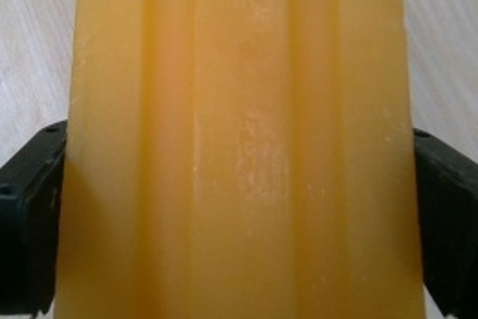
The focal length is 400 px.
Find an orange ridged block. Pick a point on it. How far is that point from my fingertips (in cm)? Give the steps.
Where the fingertips would meet: pixel (221, 134), depth ≈ 11.2 cm
Orange ridged block: pixel (240, 208), depth ≈ 7.3 cm
Ahead = object depth - fingertip depth = 7.3 - 11.2 = -3.9 cm
Right of the fingertips ≈ 0.1 cm
Down from the fingertips ≈ 1.1 cm
Straight-line distance = √(ahead² + right² + down²) = √((-3.9)² + 0.1² + 1.1²) = 4.1 cm
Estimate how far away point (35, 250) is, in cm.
6.7
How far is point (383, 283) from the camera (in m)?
0.072
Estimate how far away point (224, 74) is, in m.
0.078
